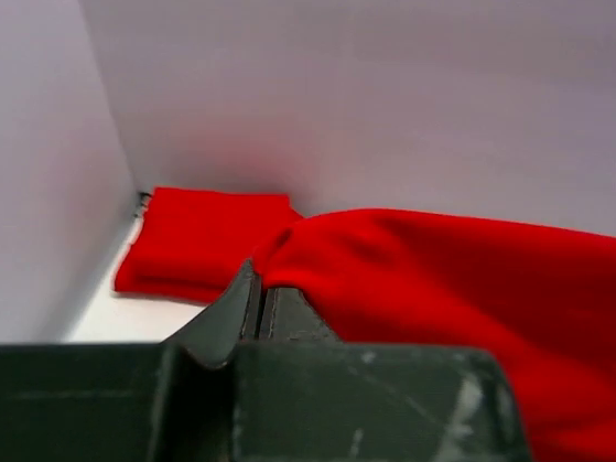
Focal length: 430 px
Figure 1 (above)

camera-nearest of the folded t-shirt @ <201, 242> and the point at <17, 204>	the point at <17, 204>
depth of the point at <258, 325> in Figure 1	0.09 m
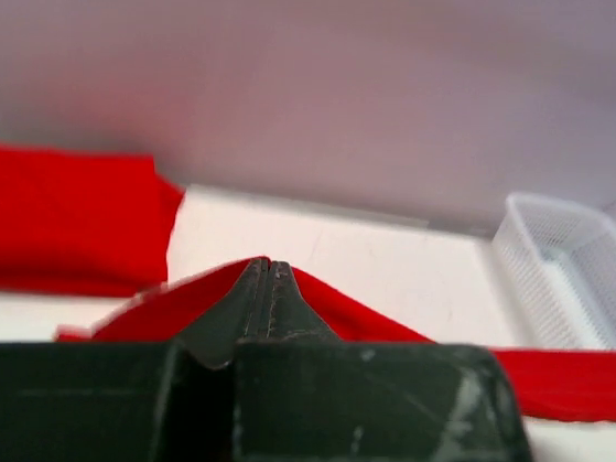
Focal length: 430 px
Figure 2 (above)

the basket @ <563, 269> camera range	0.92 m
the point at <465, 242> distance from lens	0.86 m
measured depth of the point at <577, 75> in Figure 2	0.63 m
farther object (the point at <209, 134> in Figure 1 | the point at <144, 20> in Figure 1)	the point at <209, 134> in Figure 1
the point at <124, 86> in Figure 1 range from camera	0.67 m
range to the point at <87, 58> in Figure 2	0.52 m
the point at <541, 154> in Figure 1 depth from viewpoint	0.65 m
